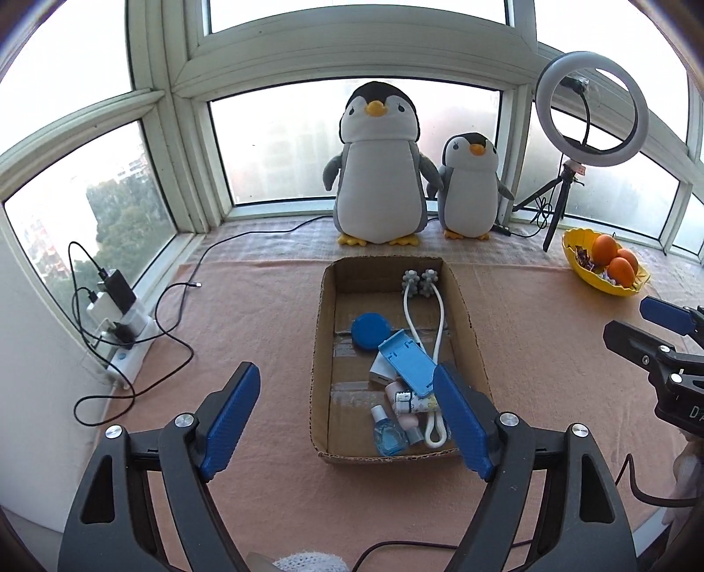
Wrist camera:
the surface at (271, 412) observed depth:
28.6 cm
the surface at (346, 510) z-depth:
20.3 cm
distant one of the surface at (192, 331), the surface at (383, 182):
The surface at (383, 182)
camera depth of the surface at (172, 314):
40.3 cm
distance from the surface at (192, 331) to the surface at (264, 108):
46.4 cm
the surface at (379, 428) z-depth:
25.6 cm
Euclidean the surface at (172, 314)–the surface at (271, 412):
26.7 cm
